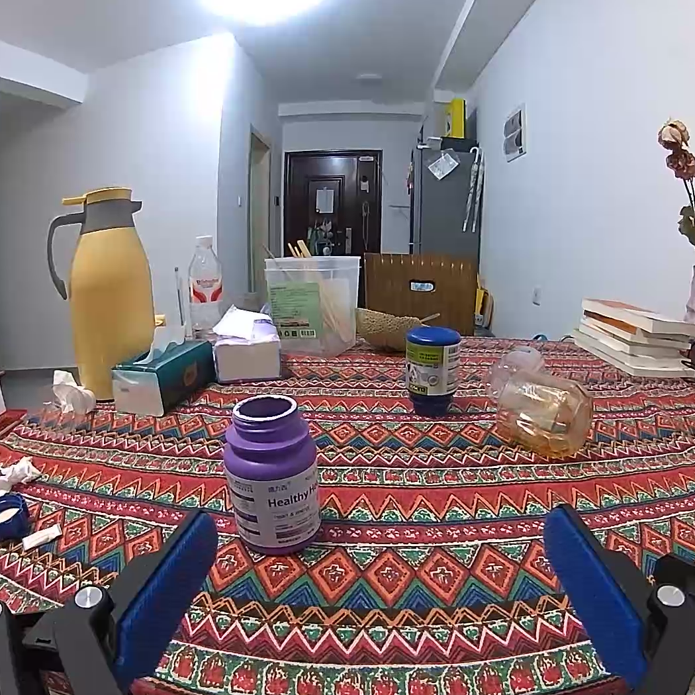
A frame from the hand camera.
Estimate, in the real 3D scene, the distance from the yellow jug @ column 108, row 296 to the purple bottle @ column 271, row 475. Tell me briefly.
Close to 42.7 cm.
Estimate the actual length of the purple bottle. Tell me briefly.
Around 10.7 cm, longest side.
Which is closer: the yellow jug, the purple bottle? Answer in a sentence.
Pretty sure it's the purple bottle.
